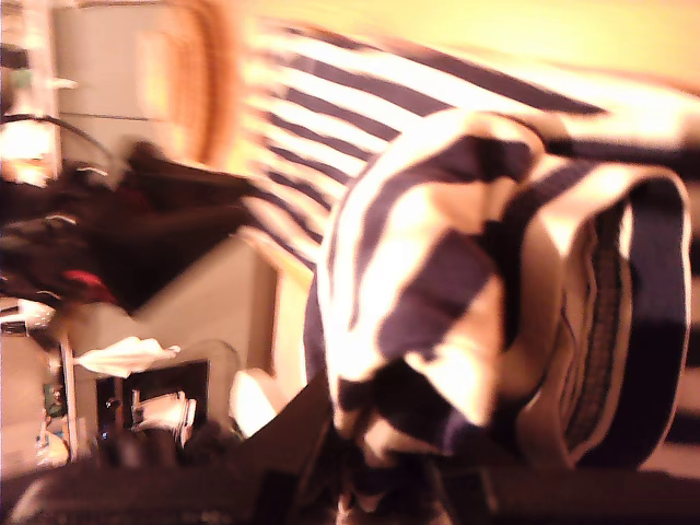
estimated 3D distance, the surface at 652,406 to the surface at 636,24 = 0.13 m
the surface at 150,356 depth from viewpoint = 2.26 m
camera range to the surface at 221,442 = 0.53 m
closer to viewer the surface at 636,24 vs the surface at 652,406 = The surface at 652,406
